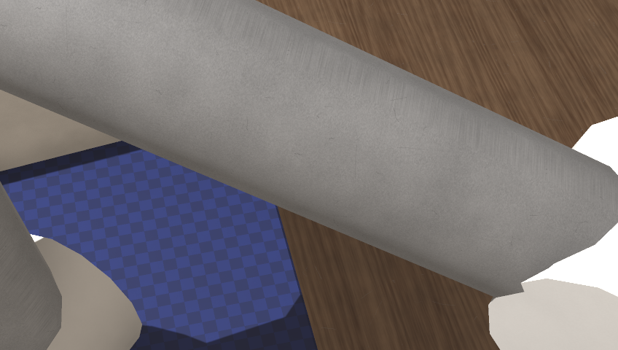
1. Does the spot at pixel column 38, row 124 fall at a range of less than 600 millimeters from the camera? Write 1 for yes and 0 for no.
0
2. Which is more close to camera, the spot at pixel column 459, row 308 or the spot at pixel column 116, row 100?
The spot at pixel column 116, row 100
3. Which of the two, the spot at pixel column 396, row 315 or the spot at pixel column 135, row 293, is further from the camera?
The spot at pixel column 396, row 315
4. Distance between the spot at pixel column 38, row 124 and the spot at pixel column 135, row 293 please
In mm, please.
About 170 millimeters
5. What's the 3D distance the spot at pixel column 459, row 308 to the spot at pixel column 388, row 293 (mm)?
About 140 millimeters
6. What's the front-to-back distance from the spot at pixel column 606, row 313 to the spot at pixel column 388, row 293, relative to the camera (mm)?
About 1466 millimeters
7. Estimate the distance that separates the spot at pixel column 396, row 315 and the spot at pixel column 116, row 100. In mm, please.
About 1516 millimeters
